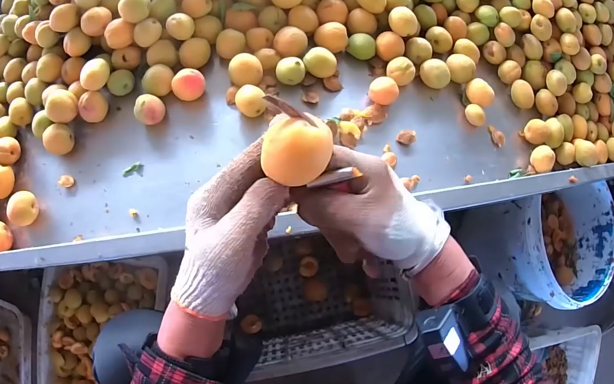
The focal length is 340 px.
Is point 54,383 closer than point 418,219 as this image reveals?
No

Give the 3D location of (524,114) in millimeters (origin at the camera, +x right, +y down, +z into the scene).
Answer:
(408, -146, 532)

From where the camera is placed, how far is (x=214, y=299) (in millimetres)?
245

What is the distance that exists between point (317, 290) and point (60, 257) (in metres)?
0.578

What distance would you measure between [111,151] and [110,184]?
0.173ft

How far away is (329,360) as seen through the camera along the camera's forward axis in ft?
1.608

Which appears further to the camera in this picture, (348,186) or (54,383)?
(54,383)

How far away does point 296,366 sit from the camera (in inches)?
19.04

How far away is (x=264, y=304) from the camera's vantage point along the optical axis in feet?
2.509

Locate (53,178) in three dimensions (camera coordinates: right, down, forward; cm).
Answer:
(-37.4, -2.7, 40.9)

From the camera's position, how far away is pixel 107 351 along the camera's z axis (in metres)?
0.305

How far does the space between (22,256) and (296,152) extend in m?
0.385

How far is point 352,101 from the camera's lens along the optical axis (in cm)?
50.5

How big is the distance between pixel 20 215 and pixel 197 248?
1.102ft

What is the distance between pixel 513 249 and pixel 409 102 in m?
0.376

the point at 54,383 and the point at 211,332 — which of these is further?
the point at 54,383

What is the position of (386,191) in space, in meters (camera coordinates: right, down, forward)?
(0.059, -0.001, 0.249)

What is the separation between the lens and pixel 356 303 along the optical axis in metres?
0.774

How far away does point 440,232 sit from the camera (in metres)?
0.268

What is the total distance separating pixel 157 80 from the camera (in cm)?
42.6

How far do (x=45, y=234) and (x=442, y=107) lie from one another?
630 mm
